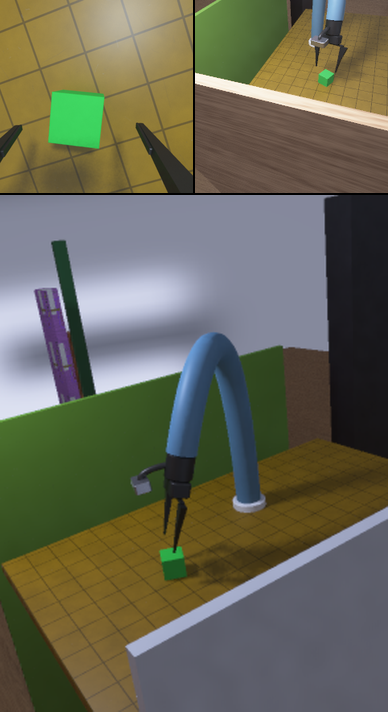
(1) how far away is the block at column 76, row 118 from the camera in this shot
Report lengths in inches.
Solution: approximately 6.3in
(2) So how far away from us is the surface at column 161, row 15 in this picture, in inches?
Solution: approximately 7.8in
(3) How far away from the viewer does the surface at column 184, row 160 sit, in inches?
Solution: approximately 8.4in
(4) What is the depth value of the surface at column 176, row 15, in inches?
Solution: approximately 7.8in
